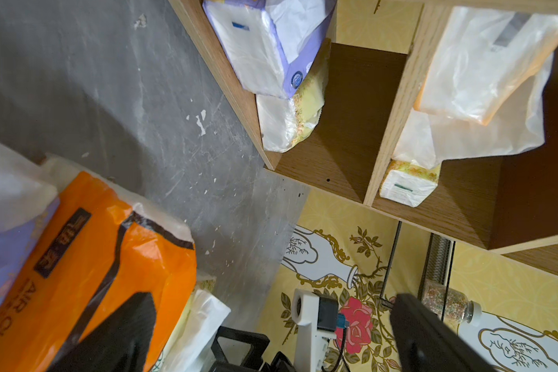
[INFO] the orange pack offset left or right: Left by 66 millimeters.
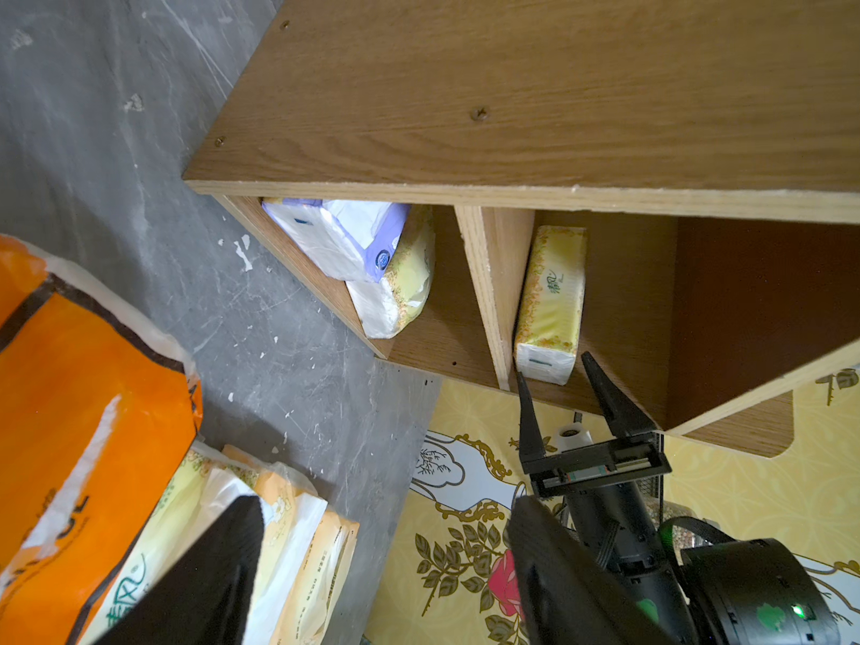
[INFO] the cream tissue pack at pixel column 554, row 280 offset left or right: Right by 164 millimeters.
